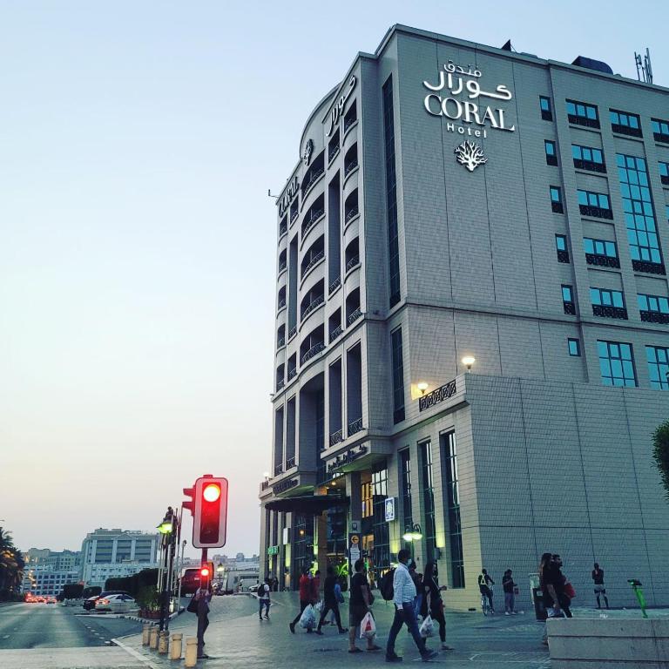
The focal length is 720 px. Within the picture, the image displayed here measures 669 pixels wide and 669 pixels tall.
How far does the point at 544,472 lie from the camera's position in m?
32.9

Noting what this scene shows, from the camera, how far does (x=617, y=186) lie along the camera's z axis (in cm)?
4756

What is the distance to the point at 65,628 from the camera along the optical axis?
31438mm

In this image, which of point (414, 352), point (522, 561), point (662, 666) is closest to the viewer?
point (662, 666)

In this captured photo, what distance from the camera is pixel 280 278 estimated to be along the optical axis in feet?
219

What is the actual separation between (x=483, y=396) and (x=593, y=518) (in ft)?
24.4

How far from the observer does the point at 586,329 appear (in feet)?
142

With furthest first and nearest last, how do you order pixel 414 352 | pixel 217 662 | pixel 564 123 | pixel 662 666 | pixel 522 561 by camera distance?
pixel 564 123 → pixel 414 352 → pixel 522 561 → pixel 217 662 → pixel 662 666

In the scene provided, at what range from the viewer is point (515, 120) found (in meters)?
46.5

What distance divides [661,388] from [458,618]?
73.7 ft

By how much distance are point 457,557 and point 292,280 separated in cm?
3490

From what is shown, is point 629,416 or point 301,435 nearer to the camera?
point 629,416

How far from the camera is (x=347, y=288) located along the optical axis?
4622 cm

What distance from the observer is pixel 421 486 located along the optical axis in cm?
3694

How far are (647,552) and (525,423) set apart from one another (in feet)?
26.6

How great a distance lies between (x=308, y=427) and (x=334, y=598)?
3470 centimetres

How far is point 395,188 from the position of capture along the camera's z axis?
4397cm

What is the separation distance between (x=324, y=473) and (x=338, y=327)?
11.5 metres

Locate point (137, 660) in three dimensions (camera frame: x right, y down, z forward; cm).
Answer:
(-470, 778, 1720)

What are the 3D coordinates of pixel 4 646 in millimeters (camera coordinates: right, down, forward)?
(-9965, 9439, 21812)

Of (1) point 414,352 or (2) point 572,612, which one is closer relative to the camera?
(2) point 572,612

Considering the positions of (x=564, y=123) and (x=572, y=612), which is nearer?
(x=572, y=612)

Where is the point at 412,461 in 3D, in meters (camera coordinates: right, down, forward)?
(4.10, 6.66, 37.94)
